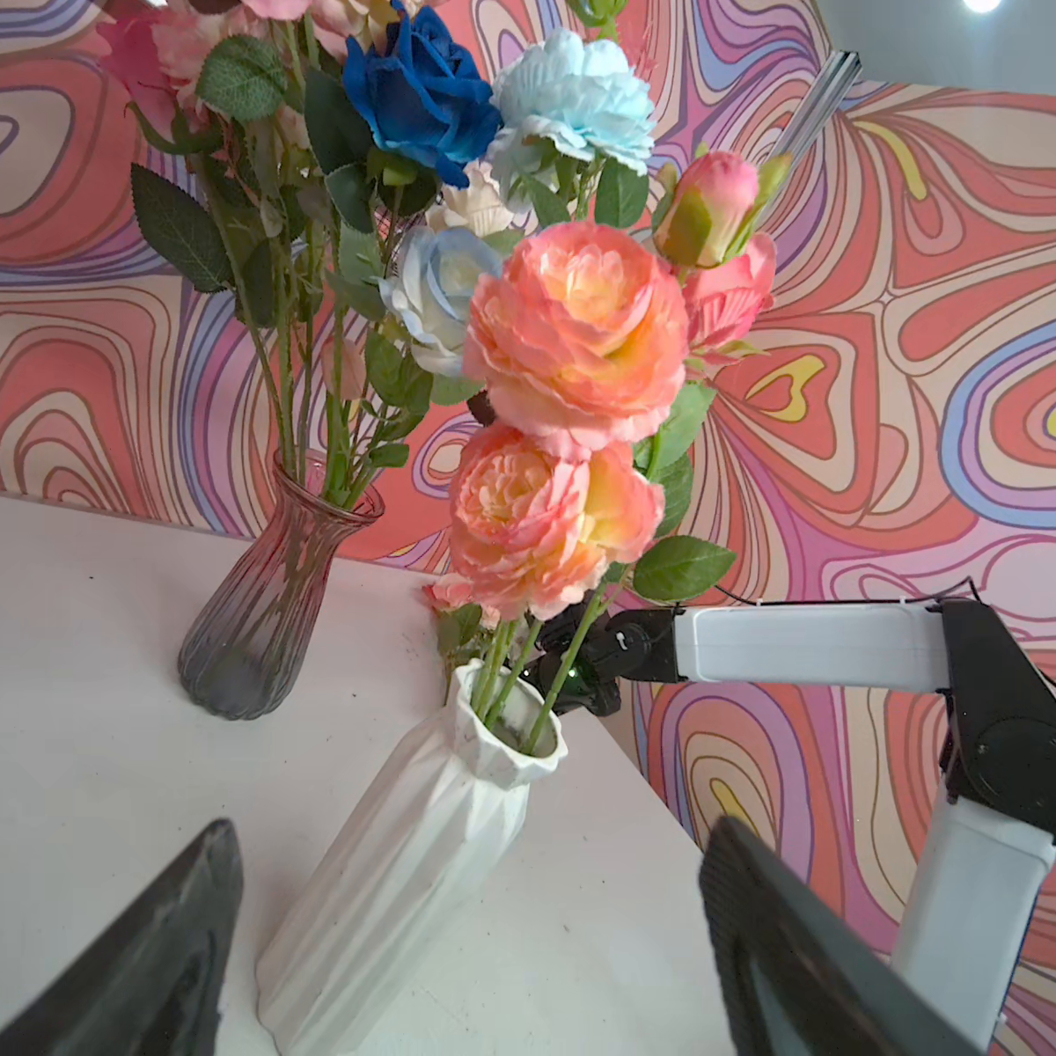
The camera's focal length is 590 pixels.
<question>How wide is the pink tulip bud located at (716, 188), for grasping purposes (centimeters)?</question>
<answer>2.2 cm</answer>
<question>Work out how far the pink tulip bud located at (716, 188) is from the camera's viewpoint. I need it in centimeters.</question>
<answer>17.0 cm</answer>
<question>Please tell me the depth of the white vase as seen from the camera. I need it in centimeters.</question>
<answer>29.5 cm</answer>
